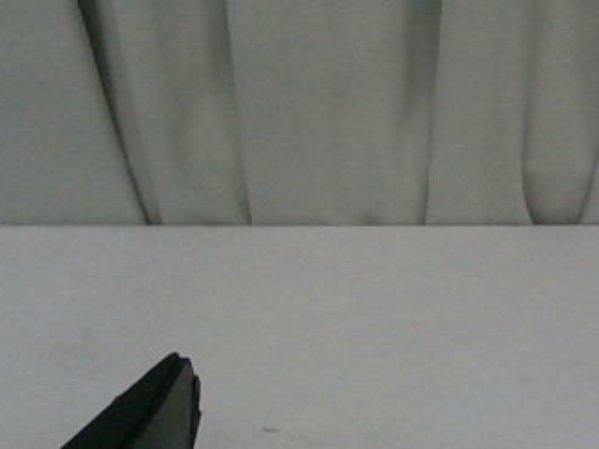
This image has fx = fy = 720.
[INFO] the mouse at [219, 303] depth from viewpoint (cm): Not visible.
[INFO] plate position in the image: No plate in view.
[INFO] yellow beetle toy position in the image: Not in the image.
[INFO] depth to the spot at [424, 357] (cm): 47.4
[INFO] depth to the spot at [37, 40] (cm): 52.3
